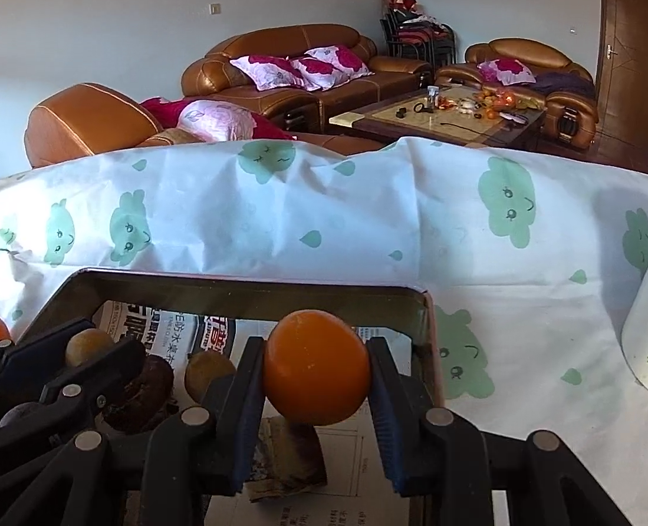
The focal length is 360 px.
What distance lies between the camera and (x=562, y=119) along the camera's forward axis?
2.35 m

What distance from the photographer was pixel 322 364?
99 millimetres

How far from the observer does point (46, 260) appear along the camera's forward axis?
26.5 cm

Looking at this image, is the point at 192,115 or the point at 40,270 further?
the point at 192,115

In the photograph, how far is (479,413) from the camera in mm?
151

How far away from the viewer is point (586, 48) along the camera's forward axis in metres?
2.54

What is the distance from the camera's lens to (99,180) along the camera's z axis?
26.6 cm

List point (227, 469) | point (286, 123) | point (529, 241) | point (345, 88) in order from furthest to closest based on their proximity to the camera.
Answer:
point (345, 88) → point (286, 123) → point (529, 241) → point (227, 469)

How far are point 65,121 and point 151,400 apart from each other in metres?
1.25

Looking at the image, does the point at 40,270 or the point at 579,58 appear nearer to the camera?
the point at 40,270

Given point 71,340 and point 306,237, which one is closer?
point 71,340

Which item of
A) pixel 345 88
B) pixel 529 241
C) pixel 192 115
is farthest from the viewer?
pixel 345 88

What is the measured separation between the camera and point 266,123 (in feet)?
4.63

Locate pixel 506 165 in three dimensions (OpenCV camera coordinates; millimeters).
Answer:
(130, -68, 226)

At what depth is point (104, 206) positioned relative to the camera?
0.26 m

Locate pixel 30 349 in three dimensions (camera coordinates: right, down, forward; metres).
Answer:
(-0.119, 0.036, 0.109)

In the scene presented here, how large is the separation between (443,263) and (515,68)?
135.67 inches

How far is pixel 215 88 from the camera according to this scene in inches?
83.60

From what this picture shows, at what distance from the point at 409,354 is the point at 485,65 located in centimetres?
358.2

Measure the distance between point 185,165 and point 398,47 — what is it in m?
3.98

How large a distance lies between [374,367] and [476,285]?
148mm

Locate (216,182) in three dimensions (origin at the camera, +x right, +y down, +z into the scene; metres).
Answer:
(-0.077, -0.057, 0.247)

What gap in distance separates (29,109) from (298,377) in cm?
246.3
